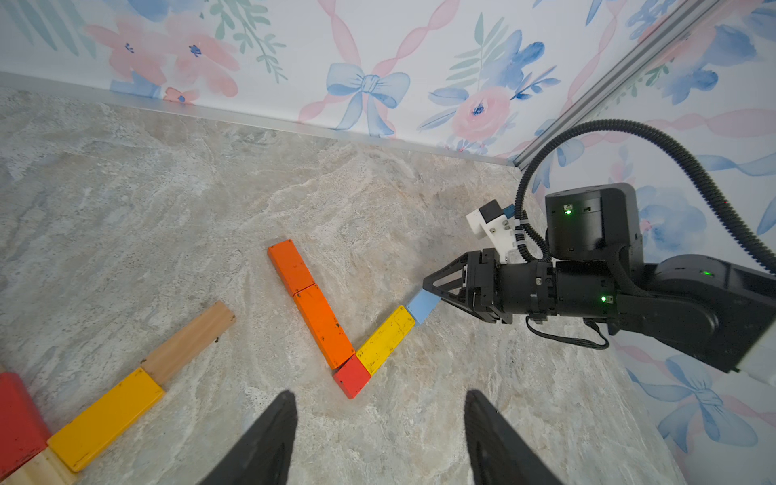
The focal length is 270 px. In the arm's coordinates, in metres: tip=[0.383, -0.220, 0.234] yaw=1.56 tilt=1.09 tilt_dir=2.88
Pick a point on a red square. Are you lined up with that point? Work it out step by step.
Red square: at (351, 378)
Where the gripper would land if it went straight down: (286, 419)
Gap right in the image ≈ 0.060 m
Gap up in the image ≈ 0.037 m
Image right, in the arm's axes = (cos(yaw), sin(yaw)) = (cos(1.56), sin(1.56)) = (0.011, 1.000)
Image up, in the arm's axes = (-sin(yaw), cos(yaw)) = (-1.000, 0.011)
Move = gap right × image right + gap up × image up = 0.060 × (0.011, 1.000) + 0.037 × (-1.000, 0.011) = (-0.036, 0.060) m
New position = tip + move = (0.383, -0.220) + (-0.036, 0.060) = (0.347, -0.160) m
Distance to move = √((-0.036)² + 0.060²) = 0.070 m
Lined up (within 0.02 m)? 0.070 ≥ 0.02, so no
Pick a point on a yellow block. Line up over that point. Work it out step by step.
Yellow block: at (82, 440)
Where the gripper would land if it went straight down: (286, 419)
Gap right in the image ≈ -0.143 m
Gap up in the image ≈ -0.013 m
Image right, in the arm's axes = (cos(yaw), sin(yaw)) = (cos(1.56), sin(1.56)) = (0.011, 1.000)
Image up, in the arm's axes = (-sin(yaw), cos(yaw)) = (-1.000, 0.011)
Move = gap right × image right + gap up × image up = -0.143 × (0.011, 1.000) + (-0.013) × (-1.000, 0.011) = (0.011, -0.143) m
New position = tip + move = (0.383, -0.220) + (0.011, -0.143) = (0.394, -0.363) m
Distance to move = √(0.011² + (-0.143)²) = 0.143 m
Already lined up (within 0.02 m)? 0.143 ≥ 0.02, so no
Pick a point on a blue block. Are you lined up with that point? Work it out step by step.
Blue block: at (424, 302)
Where the gripper would land if it went straight down: (286, 419)
Gap right in the image ≈ 0.163 m
Gap up in the image ≈ 0.134 m
Image right, in the arm's axes = (cos(yaw), sin(yaw)) = (cos(1.56), sin(1.56)) = (0.011, 1.000)
Image up, in the arm's axes = (-sin(yaw), cos(yaw)) = (-1.000, 0.011)
Move = gap right × image right + gap up × image up = 0.163 × (0.011, 1.000) + 0.134 × (-1.000, 0.011) = (-0.132, 0.164) m
New position = tip + move = (0.383, -0.220) + (-0.132, 0.164) = (0.251, -0.056) m
Distance to move = √((-0.132)² + 0.164²) = 0.211 m
Lined up (within 0.02 m)? 0.211 ≥ 0.02, so no
